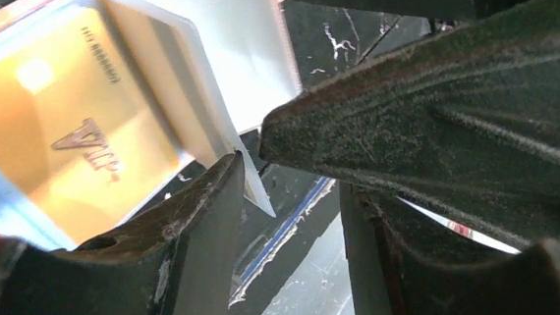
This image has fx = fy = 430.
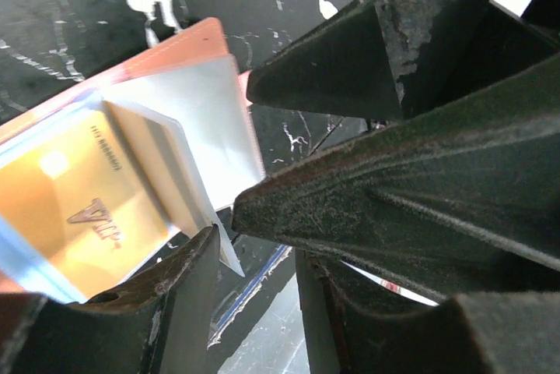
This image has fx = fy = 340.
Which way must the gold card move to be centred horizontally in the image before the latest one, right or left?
right
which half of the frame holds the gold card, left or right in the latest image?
left
